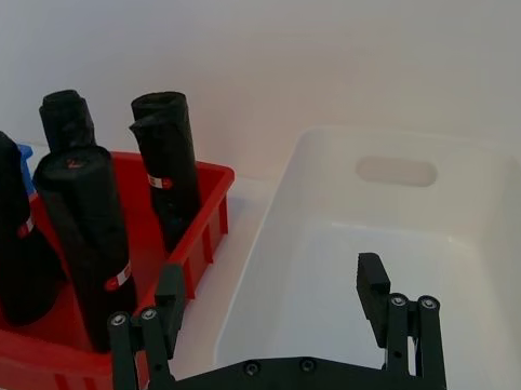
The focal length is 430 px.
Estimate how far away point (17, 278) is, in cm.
33.4
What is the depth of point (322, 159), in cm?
43.7
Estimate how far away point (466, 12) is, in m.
0.405
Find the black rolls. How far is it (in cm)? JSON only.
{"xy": [91, 237], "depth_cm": 27.4}
